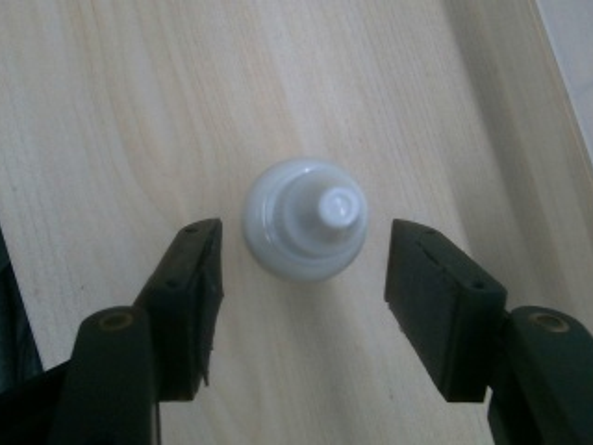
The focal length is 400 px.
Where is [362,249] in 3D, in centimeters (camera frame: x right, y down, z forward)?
(2.3, 1.0, 14.7)

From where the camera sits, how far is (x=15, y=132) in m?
0.13

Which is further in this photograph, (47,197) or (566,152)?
(566,152)

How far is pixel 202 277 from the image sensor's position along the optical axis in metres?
0.08

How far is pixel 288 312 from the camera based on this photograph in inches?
5.69

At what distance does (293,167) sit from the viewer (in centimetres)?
13.4

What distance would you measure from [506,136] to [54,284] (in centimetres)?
17.3

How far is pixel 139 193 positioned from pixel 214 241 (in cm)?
6.0

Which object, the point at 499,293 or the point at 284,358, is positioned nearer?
the point at 499,293

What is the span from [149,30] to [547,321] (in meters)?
0.15

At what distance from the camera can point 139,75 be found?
140 mm

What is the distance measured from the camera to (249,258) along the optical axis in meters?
0.14

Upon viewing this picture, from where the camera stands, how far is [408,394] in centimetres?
15.0

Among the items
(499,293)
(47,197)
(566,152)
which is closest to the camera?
(499,293)

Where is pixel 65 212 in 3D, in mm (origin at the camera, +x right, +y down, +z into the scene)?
(-81, -4, 135)

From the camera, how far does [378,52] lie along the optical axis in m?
0.15

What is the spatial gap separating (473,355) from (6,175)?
151 millimetres
